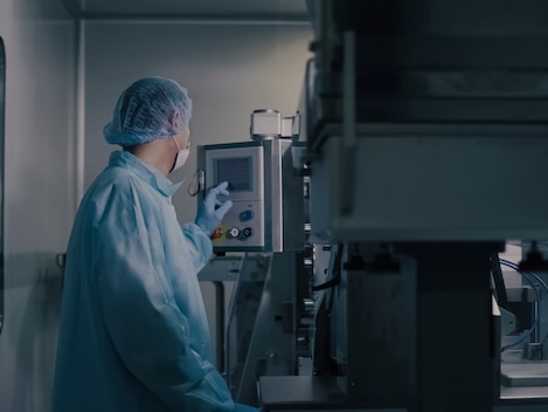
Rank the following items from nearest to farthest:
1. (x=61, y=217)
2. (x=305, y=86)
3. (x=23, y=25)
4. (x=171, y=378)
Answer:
1. (x=305, y=86)
2. (x=171, y=378)
3. (x=23, y=25)
4. (x=61, y=217)

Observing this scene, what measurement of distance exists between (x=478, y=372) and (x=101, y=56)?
117 inches

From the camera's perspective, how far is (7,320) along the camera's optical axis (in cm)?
253

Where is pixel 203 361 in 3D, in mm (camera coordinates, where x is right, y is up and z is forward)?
(-181, -401, 1874)

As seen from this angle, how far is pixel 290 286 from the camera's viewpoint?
98.3 inches

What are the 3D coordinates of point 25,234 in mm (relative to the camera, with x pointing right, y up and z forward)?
(-945, -109, 2776)

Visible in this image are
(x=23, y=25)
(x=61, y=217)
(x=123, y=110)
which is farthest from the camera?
(x=61, y=217)

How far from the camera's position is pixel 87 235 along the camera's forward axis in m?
1.88

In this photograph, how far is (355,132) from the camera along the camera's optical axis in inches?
36.9

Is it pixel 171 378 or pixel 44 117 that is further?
pixel 44 117

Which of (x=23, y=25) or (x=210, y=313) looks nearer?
(x=23, y=25)

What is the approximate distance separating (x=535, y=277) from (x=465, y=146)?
1155 mm

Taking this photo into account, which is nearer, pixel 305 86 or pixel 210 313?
pixel 305 86

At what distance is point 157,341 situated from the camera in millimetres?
1752

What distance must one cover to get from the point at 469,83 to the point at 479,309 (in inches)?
13.9

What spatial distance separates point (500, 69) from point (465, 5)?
0.10m

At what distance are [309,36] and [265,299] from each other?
1.69 m

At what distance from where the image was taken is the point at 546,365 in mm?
1710

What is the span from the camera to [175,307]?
183 centimetres

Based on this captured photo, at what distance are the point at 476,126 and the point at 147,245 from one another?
109cm

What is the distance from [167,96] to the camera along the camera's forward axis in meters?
2.14

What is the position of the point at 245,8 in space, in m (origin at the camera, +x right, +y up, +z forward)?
(-0.14, 0.98, 3.59)

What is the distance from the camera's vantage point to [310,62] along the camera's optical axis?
1.03 metres
